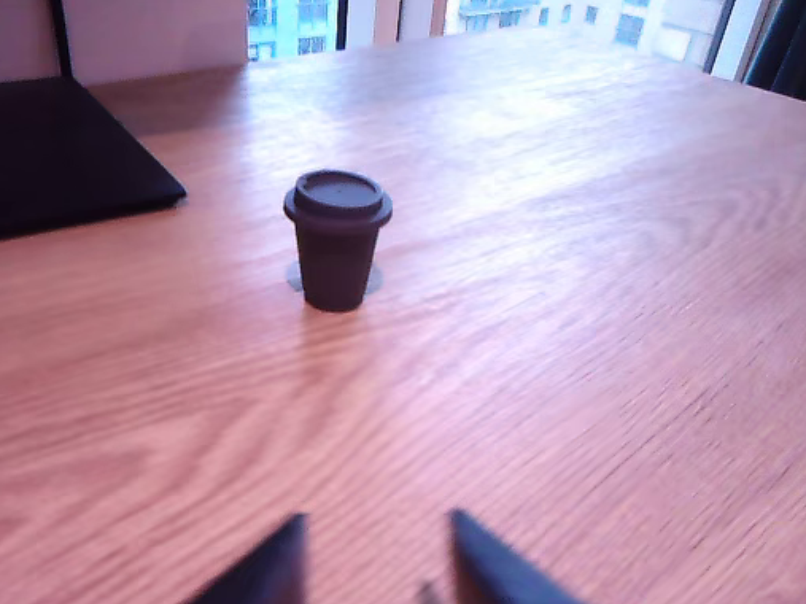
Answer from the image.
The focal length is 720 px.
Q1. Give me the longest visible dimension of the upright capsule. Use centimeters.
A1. 4.7

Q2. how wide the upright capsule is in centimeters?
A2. 2.8

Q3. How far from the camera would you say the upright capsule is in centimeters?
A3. 23.5

